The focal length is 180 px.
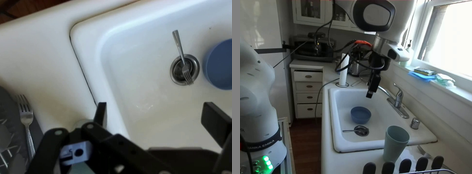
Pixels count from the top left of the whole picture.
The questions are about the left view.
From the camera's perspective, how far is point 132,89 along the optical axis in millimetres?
554

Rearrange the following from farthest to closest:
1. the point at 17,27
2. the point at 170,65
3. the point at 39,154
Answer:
the point at 170,65 → the point at 17,27 → the point at 39,154

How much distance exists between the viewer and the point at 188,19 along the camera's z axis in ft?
1.763

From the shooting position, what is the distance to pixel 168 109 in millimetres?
581

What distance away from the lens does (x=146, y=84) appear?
55.8 centimetres

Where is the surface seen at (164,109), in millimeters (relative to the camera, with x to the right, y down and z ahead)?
(161, 75, 580)

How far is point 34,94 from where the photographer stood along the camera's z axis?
397 millimetres

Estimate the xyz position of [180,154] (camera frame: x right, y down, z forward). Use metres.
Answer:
(0.033, 0.035, 0.090)

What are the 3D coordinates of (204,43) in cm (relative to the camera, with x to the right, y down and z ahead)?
(28.8, -14.2, 56.6)

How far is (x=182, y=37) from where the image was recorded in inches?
21.74

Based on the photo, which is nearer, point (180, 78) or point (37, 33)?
point (37, 33)

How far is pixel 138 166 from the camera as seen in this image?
0.073m

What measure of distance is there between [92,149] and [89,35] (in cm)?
30.1

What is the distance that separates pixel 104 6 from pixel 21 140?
33.0 cm

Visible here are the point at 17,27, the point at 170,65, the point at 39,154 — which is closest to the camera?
the point at 39,154

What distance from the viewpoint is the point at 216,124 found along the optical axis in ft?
0.439

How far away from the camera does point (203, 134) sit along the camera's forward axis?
56.9 cm

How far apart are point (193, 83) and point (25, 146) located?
51.2cm

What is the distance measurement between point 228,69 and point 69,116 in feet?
1.738

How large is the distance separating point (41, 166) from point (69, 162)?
3.2 centimetres

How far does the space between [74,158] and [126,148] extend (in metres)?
0.044

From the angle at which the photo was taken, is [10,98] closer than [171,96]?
Yes

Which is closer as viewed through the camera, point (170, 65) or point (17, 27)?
point (17, 27)
